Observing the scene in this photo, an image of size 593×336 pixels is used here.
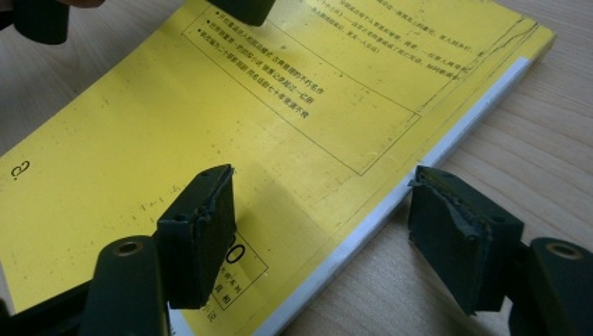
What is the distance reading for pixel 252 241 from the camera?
0.093 m

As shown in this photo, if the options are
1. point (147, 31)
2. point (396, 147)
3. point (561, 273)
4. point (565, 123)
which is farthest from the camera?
point (147, 31)

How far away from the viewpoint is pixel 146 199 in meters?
0.116

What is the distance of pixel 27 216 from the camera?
0.133 metres

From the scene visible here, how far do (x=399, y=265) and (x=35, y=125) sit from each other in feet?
0.746

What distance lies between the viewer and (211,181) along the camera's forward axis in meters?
0.081

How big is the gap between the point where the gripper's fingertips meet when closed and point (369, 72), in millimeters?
47

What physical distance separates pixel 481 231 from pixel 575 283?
0.051 ft

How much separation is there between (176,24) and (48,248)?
0.129 meters

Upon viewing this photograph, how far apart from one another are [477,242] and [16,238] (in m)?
0.169

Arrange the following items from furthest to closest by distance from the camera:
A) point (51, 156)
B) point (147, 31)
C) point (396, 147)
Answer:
point (147, 31) → point (51, 156) → point (396, 147)

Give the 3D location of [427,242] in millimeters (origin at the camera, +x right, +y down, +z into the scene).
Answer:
(35, 20, 80)

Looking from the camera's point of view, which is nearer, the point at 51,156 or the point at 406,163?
the point at 406,163

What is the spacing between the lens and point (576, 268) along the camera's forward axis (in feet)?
0.176

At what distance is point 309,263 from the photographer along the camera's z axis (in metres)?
0.086

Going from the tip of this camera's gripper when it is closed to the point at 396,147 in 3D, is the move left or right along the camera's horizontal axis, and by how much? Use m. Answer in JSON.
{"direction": "right", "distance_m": 0.023}

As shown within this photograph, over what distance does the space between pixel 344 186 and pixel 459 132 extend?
40 mm

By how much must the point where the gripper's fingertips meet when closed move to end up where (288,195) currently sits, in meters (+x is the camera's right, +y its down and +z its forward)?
(-0.011, 0.002, -0.015)

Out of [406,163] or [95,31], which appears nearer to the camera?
[406,163]

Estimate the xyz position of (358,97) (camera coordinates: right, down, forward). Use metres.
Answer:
(0.023, -0.025, 0.109)

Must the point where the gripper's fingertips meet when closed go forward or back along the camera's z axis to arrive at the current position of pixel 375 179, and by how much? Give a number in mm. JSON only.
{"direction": "back", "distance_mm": 20}

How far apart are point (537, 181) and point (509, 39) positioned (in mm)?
52

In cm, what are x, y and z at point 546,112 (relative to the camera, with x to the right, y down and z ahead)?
(10.1, -2.2, 12.1)

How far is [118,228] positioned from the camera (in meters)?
0.113

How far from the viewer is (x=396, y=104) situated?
10.3 cm

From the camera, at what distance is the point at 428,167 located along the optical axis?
84 mm

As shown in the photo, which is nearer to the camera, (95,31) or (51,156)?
(51,156)
